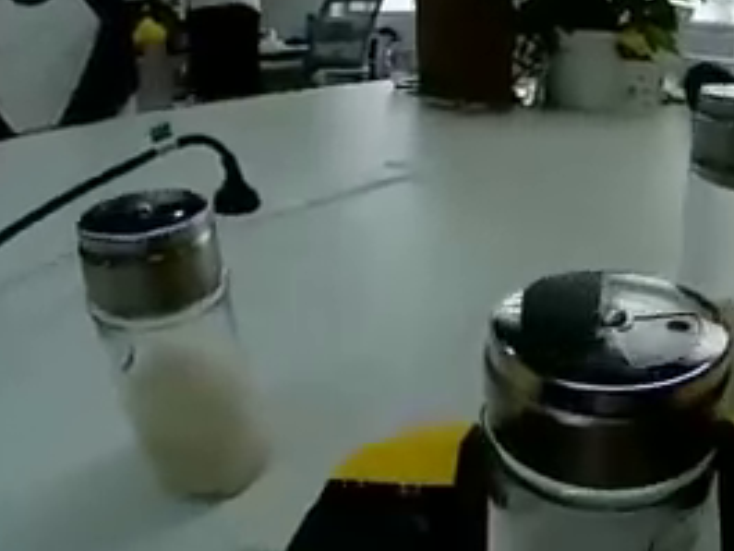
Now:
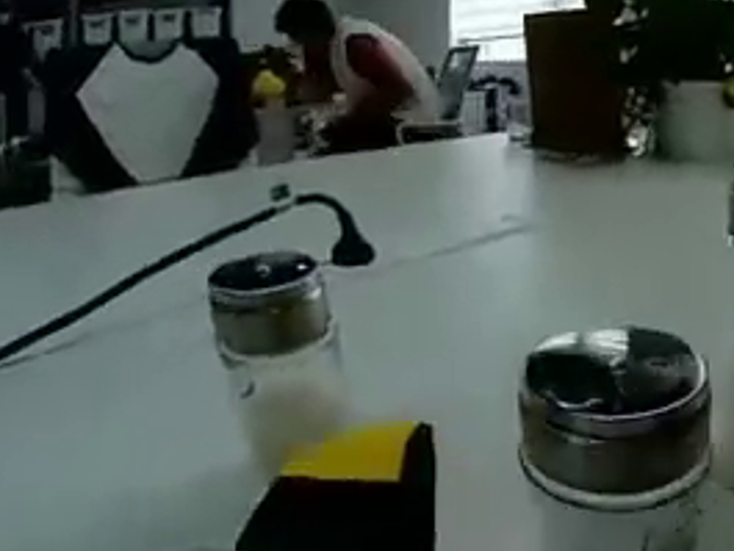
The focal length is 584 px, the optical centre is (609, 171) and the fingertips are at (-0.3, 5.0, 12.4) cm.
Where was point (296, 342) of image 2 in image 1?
[182, 299]
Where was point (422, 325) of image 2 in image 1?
[313, 280]
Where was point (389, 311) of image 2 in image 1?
[278, 265]
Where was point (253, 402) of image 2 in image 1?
[134, 375]
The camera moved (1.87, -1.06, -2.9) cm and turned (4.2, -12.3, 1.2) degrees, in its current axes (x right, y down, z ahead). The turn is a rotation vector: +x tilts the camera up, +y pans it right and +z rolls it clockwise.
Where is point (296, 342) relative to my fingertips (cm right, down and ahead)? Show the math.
Same point in image 1: (182, 299)
Lens distortion: too large to triangulate
Estimated depth ≈ 16.4 cm
Right of the camera ≈ -10.1 cm
Down from the camera ≈ 5.5 cm
From the fingertips = (right, down, depth) - fingertips = (-10.1, 5.5, 16.4) - (-0.3, 5.0, 12.4) = (-9.8, 0.5, 4.0) cm
Between the fingers? no
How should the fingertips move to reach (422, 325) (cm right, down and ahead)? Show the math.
Same point in image 1: (313, 280)
Lens distortion: too large to triangulate
Estimated depth ≈ 33.4 cm
Right of the camera ≈ -11.4 cm
Down from the camera ≈ 9.4 cm
From the fingertips = (right, down, depth) - fingertips = (-11.4, 9.4, 33.4) - (-0.3, 5.0, 12.4) = (-11.1, 4.4, 21.0) cm
Between the fingers? no
